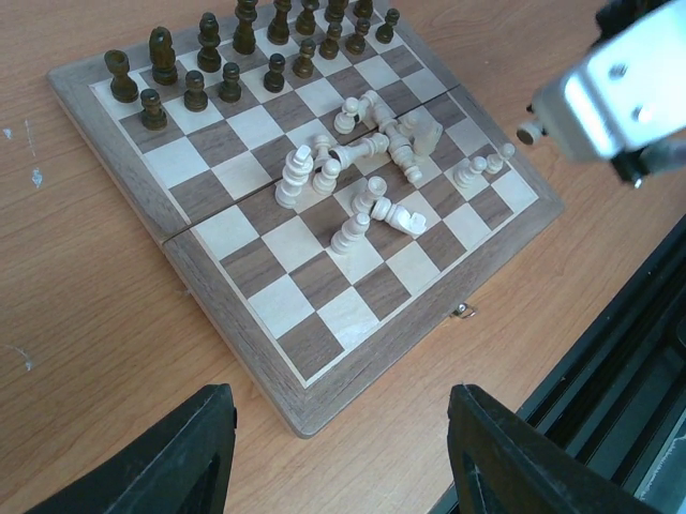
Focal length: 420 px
Q1. So how far away from us is the surface at column 671, row 379 in this picture (cm)? No need to be exact.
A1. 35 centimeters

Q2. Need the farther of the surface at column 292, row 442 and the surface at column 383, row 175 from the camera.
A2. The surface at column 383, row 175

Q3. Estimate, in the real 3D scene, the distance from the surface at column 285, row 64 to the surface at column 137, row 93. (in cm) No need to be exact.
A3. 11 centimeters

Q4. Which one is closer to the lens, the surface at column 137, row 93 or the surface at column 495, row 280, in this image?
A4. The surface at column 137, row 93

